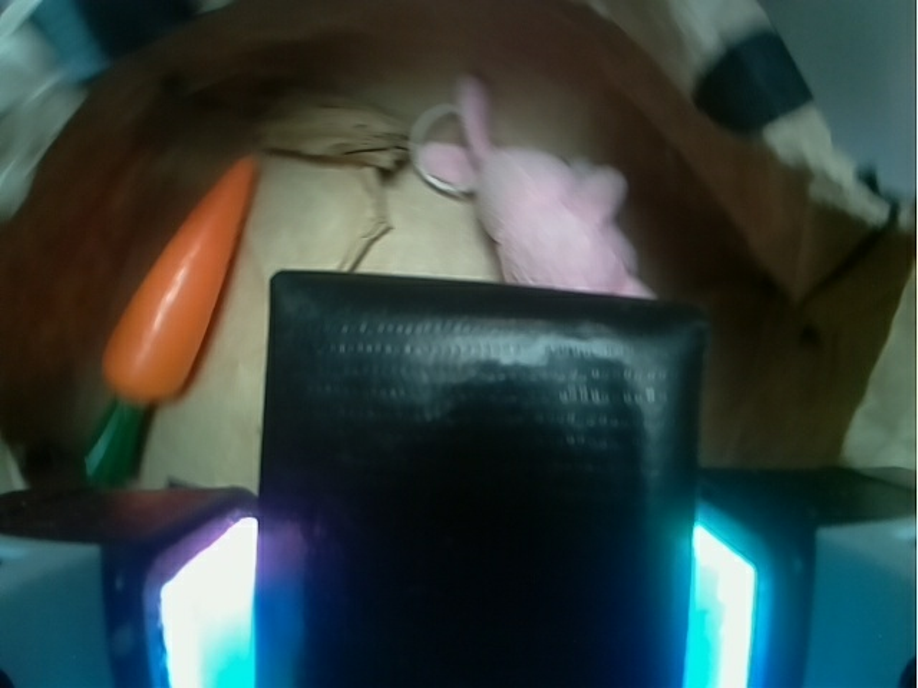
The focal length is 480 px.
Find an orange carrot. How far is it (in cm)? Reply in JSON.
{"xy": [154, 343], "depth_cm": 16.5}
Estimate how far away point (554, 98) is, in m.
0.155
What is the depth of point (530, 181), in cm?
14.6
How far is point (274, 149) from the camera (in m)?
0.184
